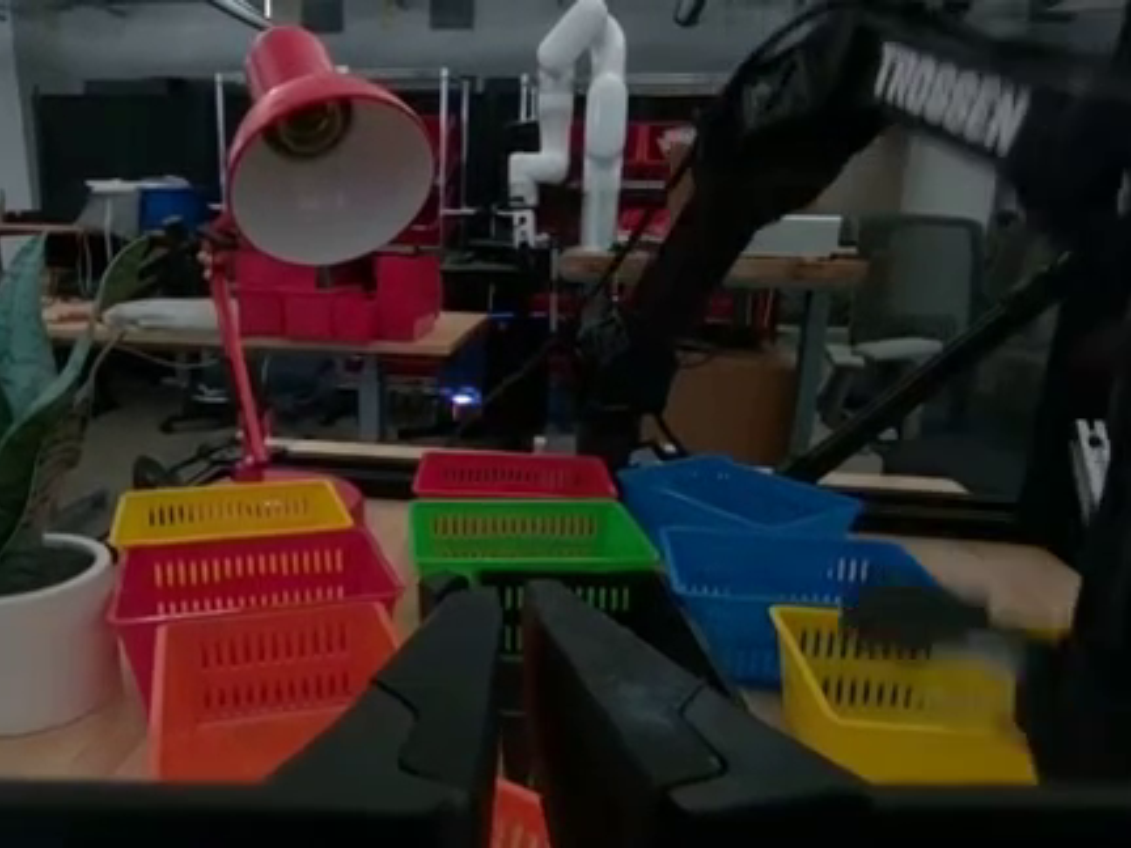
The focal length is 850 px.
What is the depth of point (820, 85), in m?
0.43
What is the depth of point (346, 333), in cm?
200.3
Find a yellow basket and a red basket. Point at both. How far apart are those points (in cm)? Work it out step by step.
Yellow basket: pixel (168, 514), depth ≈ 65.4 cm
Red basket: pixel (454, 472), depth ≈ 73.1 cm
Offset in the image plane ≈ 22.3 cm
Depth offset = 73.1 − 65.4 = 7.7 cm
Distance = √(offset in the image plane² + depth offset²) = √(22.3² + 7.7²) = 23.6 cm
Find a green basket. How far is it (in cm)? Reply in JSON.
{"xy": [477, 537], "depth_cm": 66.0}
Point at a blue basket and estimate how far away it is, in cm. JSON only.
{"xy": [739, 571], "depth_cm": 63.8}
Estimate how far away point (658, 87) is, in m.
3.88
